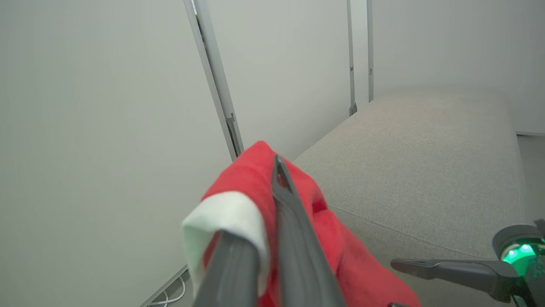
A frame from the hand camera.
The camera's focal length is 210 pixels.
What is the distance between the camera and the spot at pixel <129, 240> (mm)? 575 millimeters
What depth does the camera see the spot at pixel <429, 151> at (mm)? 533 millimeters
the spot at pixel <331, 157> or the spot at pixel <300, 65> nearer to camera The spot at pixel <331, 157>
What is the range offset of the spot at pixel <302, 143> behind the spot at pixel <144, 283> (mm)? 559 millimeters
How far is the spot at pixel <328, 137> from where the picture was taken (mm)? 786 millimeters
